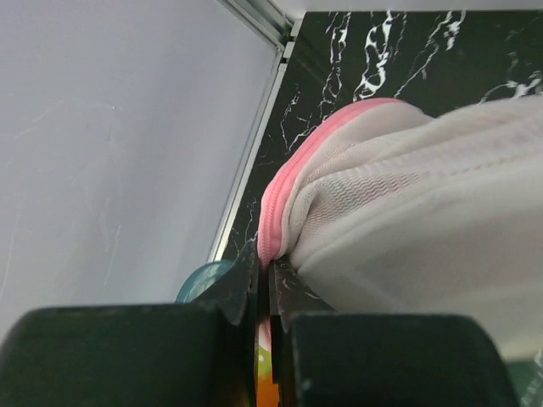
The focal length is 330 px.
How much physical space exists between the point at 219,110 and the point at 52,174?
0.686 ft

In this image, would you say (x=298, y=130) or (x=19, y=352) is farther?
(x=298, y=130)

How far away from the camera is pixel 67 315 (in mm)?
34

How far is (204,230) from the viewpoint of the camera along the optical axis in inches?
19.29

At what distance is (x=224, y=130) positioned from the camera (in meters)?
0.452

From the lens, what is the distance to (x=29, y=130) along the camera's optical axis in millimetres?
288

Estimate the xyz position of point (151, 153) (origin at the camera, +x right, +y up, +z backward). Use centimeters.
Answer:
(-14.1, 6.2, -38.5)

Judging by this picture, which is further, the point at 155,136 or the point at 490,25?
the point at 155,136

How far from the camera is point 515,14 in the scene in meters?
0.282

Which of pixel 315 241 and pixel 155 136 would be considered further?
pixel 155 136

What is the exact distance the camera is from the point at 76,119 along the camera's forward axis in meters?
0.313

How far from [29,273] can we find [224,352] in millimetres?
375

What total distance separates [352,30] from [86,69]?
28.1 centimetres

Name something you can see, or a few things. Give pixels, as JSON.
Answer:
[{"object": "laundry bag", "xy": [407, 203]}]

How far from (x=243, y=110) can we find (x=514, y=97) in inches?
12.31

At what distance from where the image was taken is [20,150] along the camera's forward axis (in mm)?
289

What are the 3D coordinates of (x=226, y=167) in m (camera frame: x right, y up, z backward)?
(-0.067, 0.057, -0.478)

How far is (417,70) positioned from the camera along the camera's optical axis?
32.5 cm
